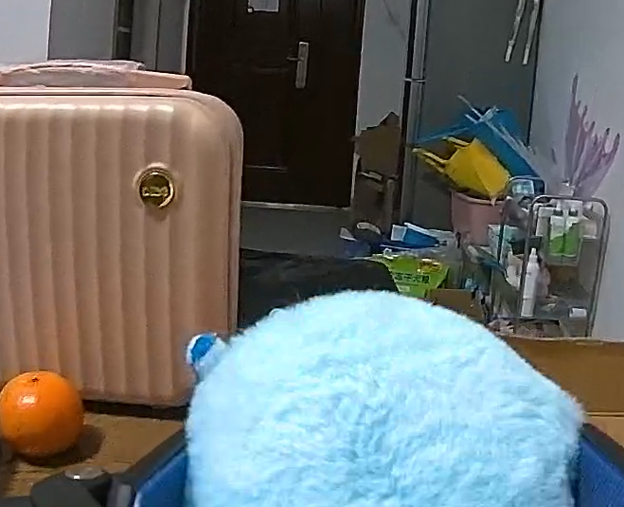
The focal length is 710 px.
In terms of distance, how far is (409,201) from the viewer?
3.152 m

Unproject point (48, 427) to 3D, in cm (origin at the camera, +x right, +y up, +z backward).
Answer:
(-18.0, -11.6, -44.7)

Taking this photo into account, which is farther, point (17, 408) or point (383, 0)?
point (383, 0)

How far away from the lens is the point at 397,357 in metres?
0.135

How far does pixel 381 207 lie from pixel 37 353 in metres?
3.972

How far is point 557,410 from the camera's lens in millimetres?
132

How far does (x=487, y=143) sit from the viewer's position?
2669 millimetres

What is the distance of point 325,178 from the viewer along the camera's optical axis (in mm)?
4887

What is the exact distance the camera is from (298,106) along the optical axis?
4755mm

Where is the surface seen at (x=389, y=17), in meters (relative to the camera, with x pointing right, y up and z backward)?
(0.498, 1.584, -4.561)

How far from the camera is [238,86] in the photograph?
4737 mm

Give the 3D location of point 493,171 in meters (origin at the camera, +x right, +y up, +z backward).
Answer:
(0.678, 0.311, -2.587)

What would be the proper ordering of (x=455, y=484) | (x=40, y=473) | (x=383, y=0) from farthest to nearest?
(x=383, y=0), (x=40, y=473), (x=455, y=484)

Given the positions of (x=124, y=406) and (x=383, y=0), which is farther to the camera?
(x=383, y=0)

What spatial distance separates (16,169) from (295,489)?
42.6 centimetres

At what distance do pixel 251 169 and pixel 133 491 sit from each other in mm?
4840

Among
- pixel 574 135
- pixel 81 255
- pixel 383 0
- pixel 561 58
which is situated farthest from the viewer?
pixel 383 0

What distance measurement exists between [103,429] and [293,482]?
427 mm

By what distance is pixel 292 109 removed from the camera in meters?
4.762

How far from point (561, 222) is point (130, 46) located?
2.818 m

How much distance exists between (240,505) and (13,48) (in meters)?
2.829

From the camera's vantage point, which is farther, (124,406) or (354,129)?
(354,129)

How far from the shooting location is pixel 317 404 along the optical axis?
0.126 meters
